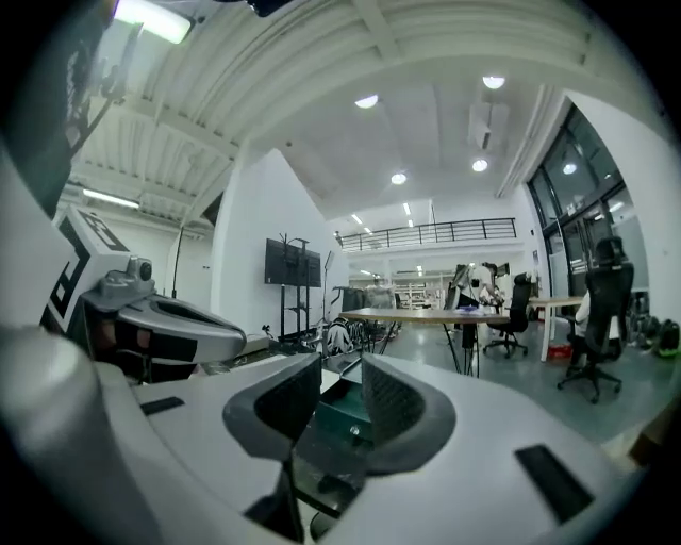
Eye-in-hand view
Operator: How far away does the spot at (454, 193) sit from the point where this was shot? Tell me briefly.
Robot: 493 cm, roughly.
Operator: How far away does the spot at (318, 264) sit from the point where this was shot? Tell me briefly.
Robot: 306 cm, roughly.
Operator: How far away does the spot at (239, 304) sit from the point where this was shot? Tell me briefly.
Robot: 116 cm, roughly.
